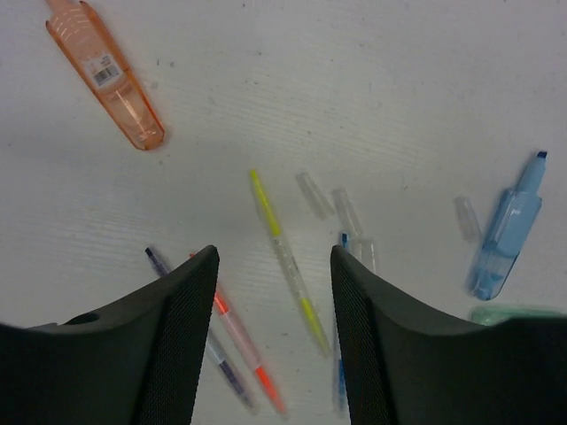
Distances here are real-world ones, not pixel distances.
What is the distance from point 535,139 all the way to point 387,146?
111 millimetres

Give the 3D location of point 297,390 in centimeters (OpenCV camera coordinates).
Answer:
(0.6, 13.0, 25.6)

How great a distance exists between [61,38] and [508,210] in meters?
0.297

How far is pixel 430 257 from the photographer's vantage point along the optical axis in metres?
0.250

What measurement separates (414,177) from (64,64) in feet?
0.747

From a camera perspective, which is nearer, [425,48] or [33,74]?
[33,74]

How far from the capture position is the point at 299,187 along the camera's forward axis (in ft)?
0.748

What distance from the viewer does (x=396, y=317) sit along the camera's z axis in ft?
0.251

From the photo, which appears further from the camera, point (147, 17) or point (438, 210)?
point (438, 210)

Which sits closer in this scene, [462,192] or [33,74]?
[33,74]

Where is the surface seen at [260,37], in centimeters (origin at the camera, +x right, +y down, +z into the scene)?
(-1.7, -10.7, 20.8)

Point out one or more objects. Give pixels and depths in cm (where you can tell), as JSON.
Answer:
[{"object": "orange marker", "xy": [106, 75], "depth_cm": 18.9}, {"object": "thin blue pen", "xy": [340, 372]}, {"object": "grey-purple pen", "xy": [159, 262], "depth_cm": 22.3}, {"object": "pink-orange pen", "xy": [239, 341], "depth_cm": 24.0}, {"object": "yellow pen", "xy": [266, 208], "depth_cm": 22.3}]

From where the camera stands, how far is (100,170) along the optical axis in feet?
0.687

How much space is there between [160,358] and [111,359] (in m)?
0.026

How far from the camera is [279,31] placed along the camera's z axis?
20.8cm

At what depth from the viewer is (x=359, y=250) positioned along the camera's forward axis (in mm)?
242

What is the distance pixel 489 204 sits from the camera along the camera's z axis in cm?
24.9

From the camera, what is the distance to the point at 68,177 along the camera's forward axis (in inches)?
8.18
